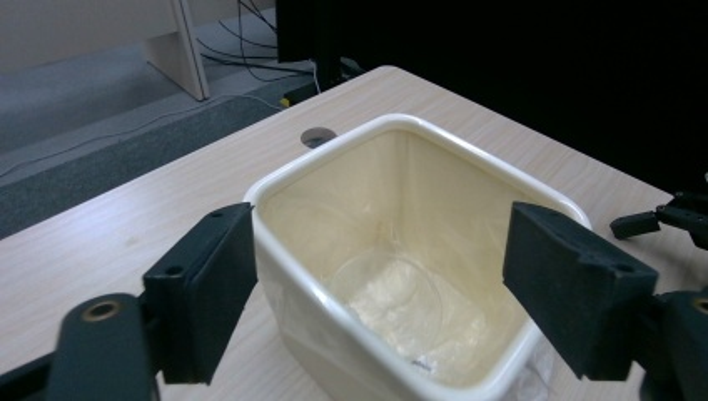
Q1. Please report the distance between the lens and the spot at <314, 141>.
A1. ~0.488m.

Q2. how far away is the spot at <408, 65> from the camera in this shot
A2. ~1.357m.

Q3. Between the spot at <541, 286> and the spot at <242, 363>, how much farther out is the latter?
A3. ~0.197m.

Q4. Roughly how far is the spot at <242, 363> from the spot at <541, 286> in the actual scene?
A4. ~0.260m.

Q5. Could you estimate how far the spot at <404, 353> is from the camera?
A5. ~0.291m.

